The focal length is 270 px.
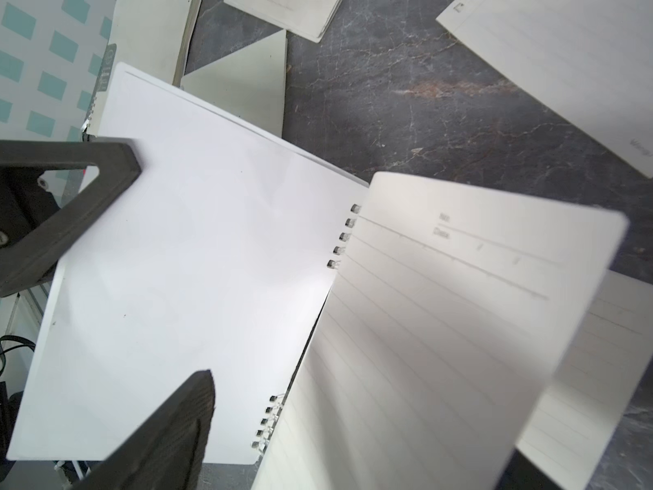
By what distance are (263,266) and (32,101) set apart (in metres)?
0.538

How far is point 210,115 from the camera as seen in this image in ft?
0.420

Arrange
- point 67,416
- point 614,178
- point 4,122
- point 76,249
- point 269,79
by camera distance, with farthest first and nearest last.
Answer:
point 4,122, point 269,79, point 614,178, point 67,416, point 76,249

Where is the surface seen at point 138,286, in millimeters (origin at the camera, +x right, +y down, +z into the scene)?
(-97, 20, 139)

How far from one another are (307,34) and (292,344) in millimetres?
238

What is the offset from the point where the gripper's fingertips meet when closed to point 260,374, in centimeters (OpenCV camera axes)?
(-4.2, 3.2, 8.9)

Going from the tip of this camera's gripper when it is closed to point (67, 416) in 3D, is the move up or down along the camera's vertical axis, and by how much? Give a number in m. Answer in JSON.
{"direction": "down", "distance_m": 0.037}

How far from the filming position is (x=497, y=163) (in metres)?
0.218

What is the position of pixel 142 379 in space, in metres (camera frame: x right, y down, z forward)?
(-0.105, 0.071, 0.154)

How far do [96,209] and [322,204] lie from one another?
0.111 m

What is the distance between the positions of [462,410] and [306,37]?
0.267m

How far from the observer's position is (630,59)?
170 millimetres

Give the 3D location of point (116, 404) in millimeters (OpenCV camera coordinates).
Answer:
(-118, 84, 152)

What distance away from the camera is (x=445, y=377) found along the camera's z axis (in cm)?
8.2

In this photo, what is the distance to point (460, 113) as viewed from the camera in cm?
24.5

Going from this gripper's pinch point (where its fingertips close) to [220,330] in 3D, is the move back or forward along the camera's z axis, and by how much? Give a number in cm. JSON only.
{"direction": "forward", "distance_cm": 6.7}

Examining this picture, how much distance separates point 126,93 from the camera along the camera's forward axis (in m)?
0.113

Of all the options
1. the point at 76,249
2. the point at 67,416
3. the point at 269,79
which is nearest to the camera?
the point at 76,249

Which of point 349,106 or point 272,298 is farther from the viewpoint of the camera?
point 349,106

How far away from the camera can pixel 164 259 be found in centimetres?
13.9

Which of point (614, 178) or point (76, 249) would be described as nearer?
point (76, 249)

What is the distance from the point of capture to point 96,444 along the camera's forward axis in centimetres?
15.2

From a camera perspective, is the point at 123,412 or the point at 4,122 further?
the point at 4,122

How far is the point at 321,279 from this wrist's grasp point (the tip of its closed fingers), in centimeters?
9.1

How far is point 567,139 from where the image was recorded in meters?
0.183

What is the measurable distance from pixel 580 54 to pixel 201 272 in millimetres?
270
